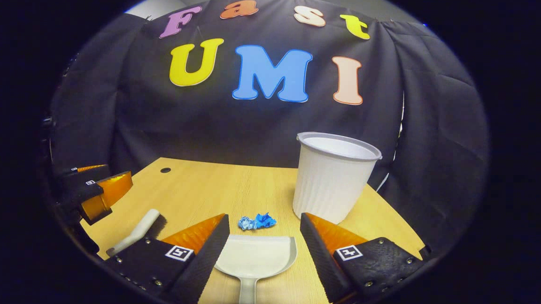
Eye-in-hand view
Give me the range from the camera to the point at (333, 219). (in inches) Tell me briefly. Along the camera's viewing axis, the point at (333, 219) is 13.0 inches out.
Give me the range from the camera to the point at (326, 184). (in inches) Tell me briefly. Along the camera's viewing axis, the point at (326, 184) is 11.8 inches out.
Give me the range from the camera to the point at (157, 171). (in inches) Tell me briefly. Along the camera's viewing axis, the point at (157, 171) is 20.9 inches out.
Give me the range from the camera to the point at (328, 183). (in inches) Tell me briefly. Along the camera's viewing axis, the point at (328, 183) is 11.7 inches out.
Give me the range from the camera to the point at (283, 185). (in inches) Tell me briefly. Along the camera's viewing axis, the point at (283, 185) is 22.3 inches out.
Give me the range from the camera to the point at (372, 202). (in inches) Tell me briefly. Along the camera's viewing axis, the point at (372, 202) is 17.6 inches out.
